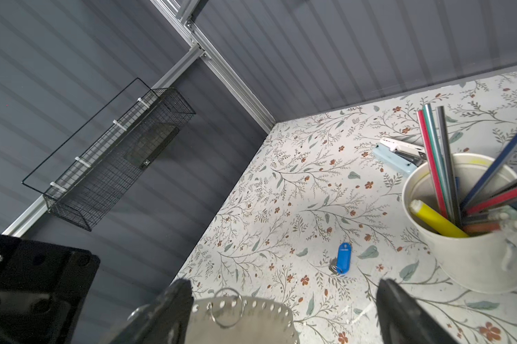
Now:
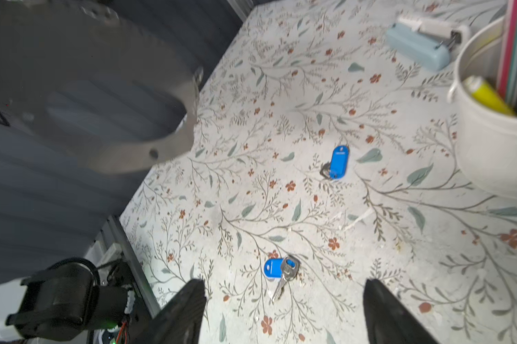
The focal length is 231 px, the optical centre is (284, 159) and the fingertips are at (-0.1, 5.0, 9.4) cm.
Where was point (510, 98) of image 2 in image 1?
[450, 213]
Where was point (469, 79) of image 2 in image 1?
[413, 202]
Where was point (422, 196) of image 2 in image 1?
[413, 291]
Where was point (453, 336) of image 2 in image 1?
out of view
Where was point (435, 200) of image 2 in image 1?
[424, 294]
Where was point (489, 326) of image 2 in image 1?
out of view
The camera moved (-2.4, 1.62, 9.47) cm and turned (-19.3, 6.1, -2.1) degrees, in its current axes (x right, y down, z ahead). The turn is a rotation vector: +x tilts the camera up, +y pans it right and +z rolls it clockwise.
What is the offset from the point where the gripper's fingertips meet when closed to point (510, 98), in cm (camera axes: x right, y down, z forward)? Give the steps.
Same point in image 1: (450, 213)
Lens distortion: small
Without the rotation = (450, 213) rotated by (19.3, -6.1, 2.1) degrees = (411, 138)
Shift in x = 411 − 510 = -99 px
Pixels from centre = 411 − 284 = 127 px
Depth = (focal length × move right − pixels from centre × move ahead) ÷ shift = (231 × (-2.4) − 127 × 9.47) ÷ (-99) = (-554.4 − 1202.69) ÷ (-99) = -1757.09 ÷ (-99) = 17.7 cm
Right of the camera ≈ 17.4 cm
Down from the camera ≈ -4.4 cm
Offset = (right, down, depth) − fingertips = (17.4, -4.4, 17.7) − (-0.1, 5.0, 9.4) = (17.5, -9.4, 8.3) cm
Between the fingers? no
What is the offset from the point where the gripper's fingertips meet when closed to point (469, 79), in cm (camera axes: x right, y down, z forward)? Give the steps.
Same point in image 1: (413, 202)
Lens distortion: small
Without the rotation = (413, 202) rotated by (19.3, -6.1, 2.1) degrees = (381, 127)
Shift in x = 381 − 469 = -88 px
Pixels from centre = 381 − 284 = 97 px
Depth = (focal length × move right − pixels from centre × move ahead) ÷ shift = (231 × (-2.4) − 97 × 9.47) ÷ (-88) = (-554.4 − 918.59) ÷ (-88) = -1472.99 ÷ (-88) = 16.7 cm
Right of the camera ≈ 13.4 cm
Down from the camera ≈ -5.5 cm
Offset = (right, down, depth) − fingertips = (13.4, -5.5, 16.7) − (-0.1, 5.0, 9.4) = (13.5, -10.5, 7.3) cm
Between the fingers? no
